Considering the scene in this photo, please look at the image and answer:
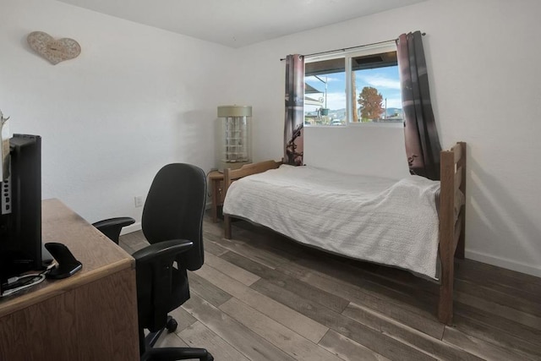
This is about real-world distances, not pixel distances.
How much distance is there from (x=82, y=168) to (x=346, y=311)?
2639 mm

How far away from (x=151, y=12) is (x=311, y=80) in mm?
1847

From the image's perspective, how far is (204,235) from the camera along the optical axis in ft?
10.3

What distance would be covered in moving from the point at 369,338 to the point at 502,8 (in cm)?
255

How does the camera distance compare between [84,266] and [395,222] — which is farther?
[395,222]

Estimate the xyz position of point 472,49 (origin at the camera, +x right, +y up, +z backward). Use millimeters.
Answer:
(1634, 1057, -2328)

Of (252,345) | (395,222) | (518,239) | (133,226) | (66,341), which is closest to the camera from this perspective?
(66,341)

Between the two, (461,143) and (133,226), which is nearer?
(461,143)

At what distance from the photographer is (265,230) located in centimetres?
329

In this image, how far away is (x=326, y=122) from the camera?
341cm

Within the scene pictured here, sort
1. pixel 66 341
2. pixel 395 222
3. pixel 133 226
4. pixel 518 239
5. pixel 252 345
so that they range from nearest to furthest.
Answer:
pixel 66 341, pixel 252 345, pixel 395 222, pixel 518 239, pixel 133 226

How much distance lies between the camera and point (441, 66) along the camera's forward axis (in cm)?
249

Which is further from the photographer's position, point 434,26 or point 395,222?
point 434,26

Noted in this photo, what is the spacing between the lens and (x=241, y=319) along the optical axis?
177cm

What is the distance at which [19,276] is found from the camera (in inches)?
32.7

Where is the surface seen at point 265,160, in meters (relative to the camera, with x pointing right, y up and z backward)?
(-0.06, 0.28, -3.95)

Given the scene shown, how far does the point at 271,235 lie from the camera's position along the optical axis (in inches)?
123

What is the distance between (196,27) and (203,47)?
490 mm

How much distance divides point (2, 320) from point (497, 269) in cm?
301

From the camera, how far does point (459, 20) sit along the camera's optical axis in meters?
2.37

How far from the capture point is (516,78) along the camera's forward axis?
217 cm

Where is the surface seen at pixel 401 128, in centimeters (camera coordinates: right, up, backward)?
(126, 50, -277)

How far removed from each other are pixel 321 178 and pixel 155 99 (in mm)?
2033
